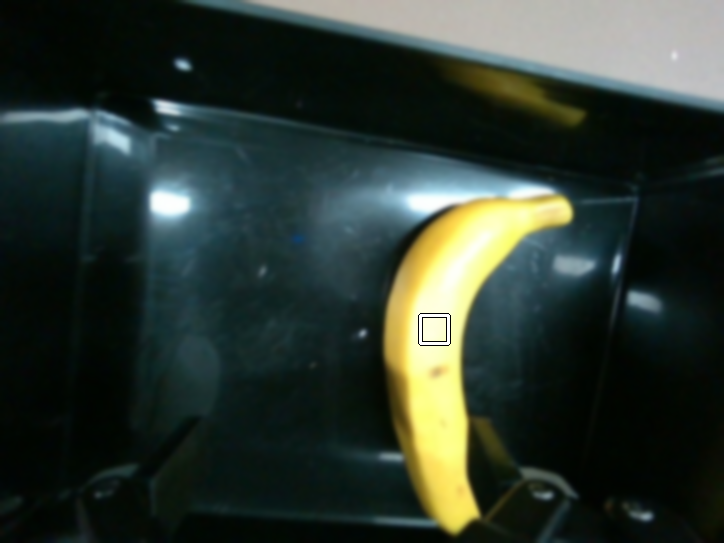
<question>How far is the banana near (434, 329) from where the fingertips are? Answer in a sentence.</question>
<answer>The distance separating the banana near (434, 329) from the fingertips is 2.7 inches.</answer>
